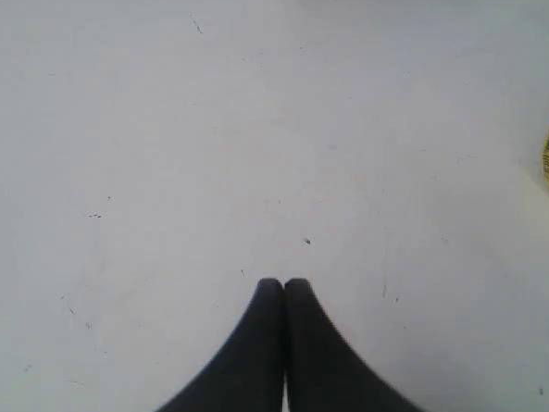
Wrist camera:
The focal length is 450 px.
[request] How far does the spot at pixel (88, 154) lie from the point of view of this shot?
[reply] 34.6 cm or so.
[request] Distance of the spot at pixel (17, 16) from the lens?
[reply] 54.6 cm from the camera.
[request] I need the depth offset of the spot at pixel (440, 39) relative to the spot at pixel (269, 203), please.
[reply] Depth difference is 6.7 cm.
[request] Need depth of the spot at pixel (205, 223) from the camera.
[reply] It's roughly 27.9 cm from the lens.
[request] Tell me how far it is between the spot at pixel (440, 39) and the spot at pixel (269, 203).
[reply] Best guess: 19.2 cm.
[request] How far do you reckon the spot at pixel (308, 186) is from the spot at pixel (88, 154)?
[reply] I get 17.7 cm.
[request] Estimate the distance that separates the spot at pixel (17, 16) and the spot at pixel (106, 251).
[reply] I get 42.0 cm.
